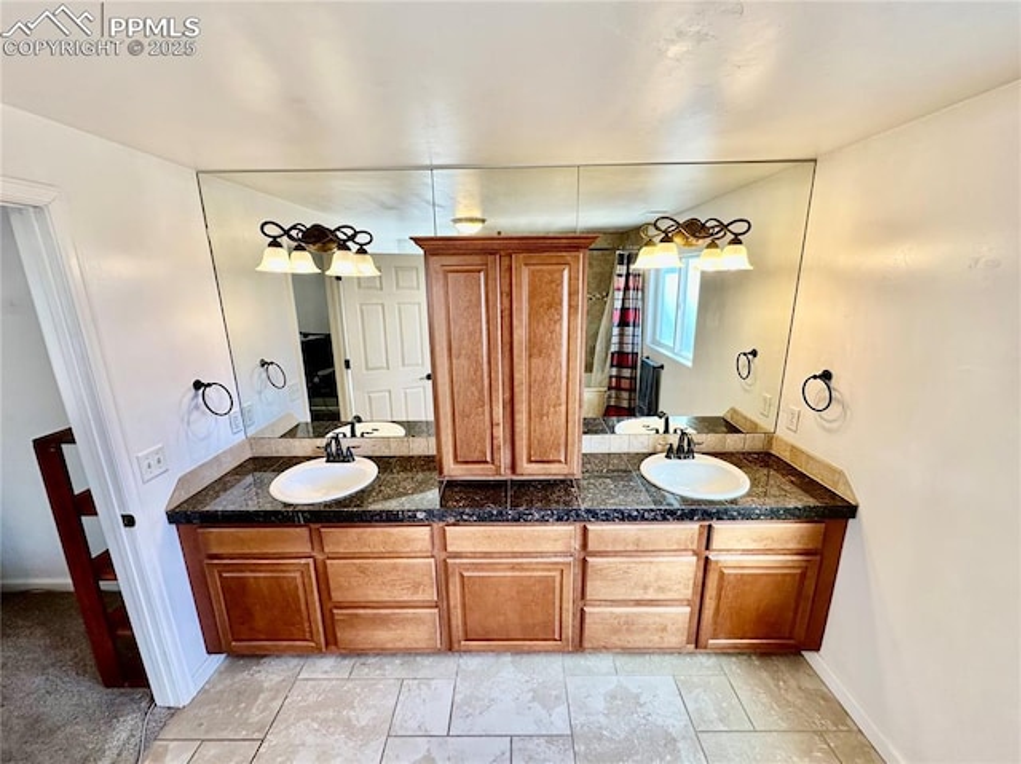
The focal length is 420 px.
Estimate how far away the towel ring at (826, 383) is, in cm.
184.5
